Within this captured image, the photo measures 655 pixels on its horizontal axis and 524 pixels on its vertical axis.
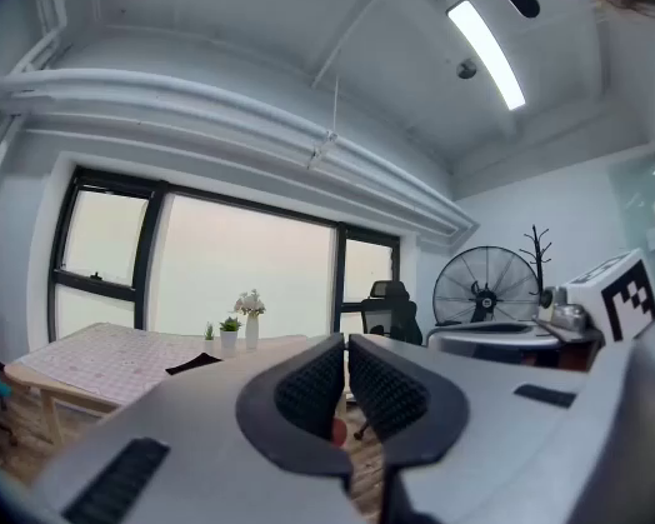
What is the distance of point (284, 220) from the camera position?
1.806 m

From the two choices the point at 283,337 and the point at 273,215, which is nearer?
the point at 283,337

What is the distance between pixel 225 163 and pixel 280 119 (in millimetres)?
606

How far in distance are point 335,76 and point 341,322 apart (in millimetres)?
2746

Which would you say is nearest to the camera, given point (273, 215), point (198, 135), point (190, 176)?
point (198, 135)

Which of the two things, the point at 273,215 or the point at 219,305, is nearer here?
the point at 219,305

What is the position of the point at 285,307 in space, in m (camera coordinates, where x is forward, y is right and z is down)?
(1.759, -0.393, 0.424)

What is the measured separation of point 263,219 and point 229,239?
0.357 meters

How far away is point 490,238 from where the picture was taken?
2.149m

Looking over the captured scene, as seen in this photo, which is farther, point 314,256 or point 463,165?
point 463,165

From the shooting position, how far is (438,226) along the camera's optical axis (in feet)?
8.314

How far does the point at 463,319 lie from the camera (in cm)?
110.9

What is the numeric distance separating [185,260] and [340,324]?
1.559m

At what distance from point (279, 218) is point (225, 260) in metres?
0.631

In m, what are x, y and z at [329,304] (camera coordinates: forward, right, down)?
(1.932, 0.016, 0.438)

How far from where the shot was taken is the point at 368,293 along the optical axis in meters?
2.191

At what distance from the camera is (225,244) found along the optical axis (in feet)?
5.060

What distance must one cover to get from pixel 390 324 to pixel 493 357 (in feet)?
5.668

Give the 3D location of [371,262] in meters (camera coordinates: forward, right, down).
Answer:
(2.249, 0.537, 0.005)

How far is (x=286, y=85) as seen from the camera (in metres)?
1.376

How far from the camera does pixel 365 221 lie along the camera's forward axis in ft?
6.419

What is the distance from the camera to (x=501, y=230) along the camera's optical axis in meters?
2.002

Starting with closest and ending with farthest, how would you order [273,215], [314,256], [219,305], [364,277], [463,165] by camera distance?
[219,305], [273,215], [314,256], [364,277], [463,165]
